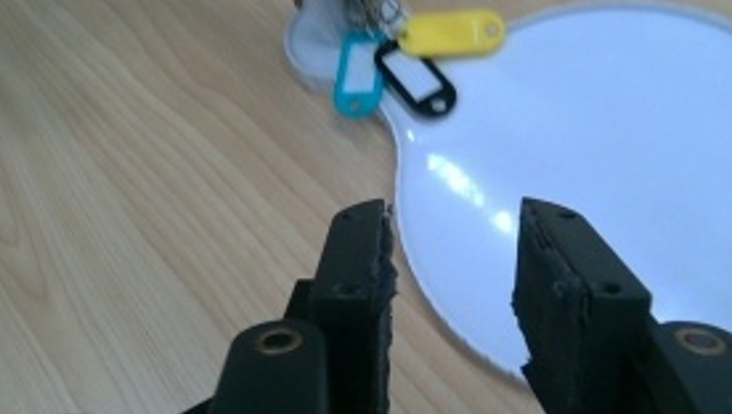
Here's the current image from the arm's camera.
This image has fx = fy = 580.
Input: What is the depth value of the white round plate near x=664, y=163, in mm? Format: JSON
Output: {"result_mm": 212}
Input: Distance of the teal tag from the lens, in mm? Format: JSON
Output: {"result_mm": 265}
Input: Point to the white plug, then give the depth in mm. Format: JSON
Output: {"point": null, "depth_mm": null}
Input: How far from point x=41, y=27 is point x=115, y=195, in mm? Format: JSON
Output: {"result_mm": 147}
